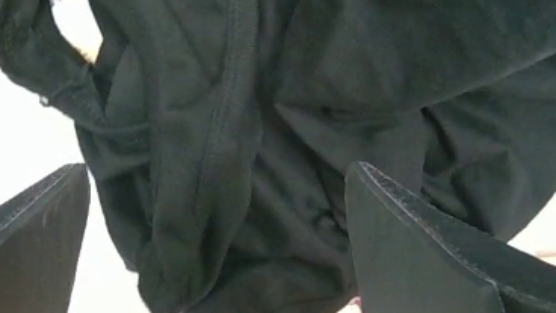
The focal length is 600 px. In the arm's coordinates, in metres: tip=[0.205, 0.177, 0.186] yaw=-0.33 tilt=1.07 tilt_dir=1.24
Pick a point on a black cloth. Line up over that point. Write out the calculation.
Black cloth: pixel (457, 8)
Where the gripper would land: (216, 195)
Error right in the picture: about 0.075 m
Error up in the picture: about 0.054 m
Picture right, in the arm's axes = (cos(yaw), sin(yaw)) = (cos(-0.33), sin(-0.33)) = (0.946, -0.324)
Picture up, in the arm's axes = (-sin(yaw), cos(yaw)) = (0.324, 0.946)
Move = error right * picture right + error up * picture up = 0.075 * (0.946, -0.324) + 0.054 * (0.324, 0.946) = (0.088, 0.027) m
Target = tip + move = (0.205, 0.177) + (0.088, 0.027) = (0.293, 0.204) m
Length of the move = sqrt(0.088^2 + 0.027^2) = 0.092 m
Already lined up (within 0.02 m)? 0.092 >= 0.02, so no
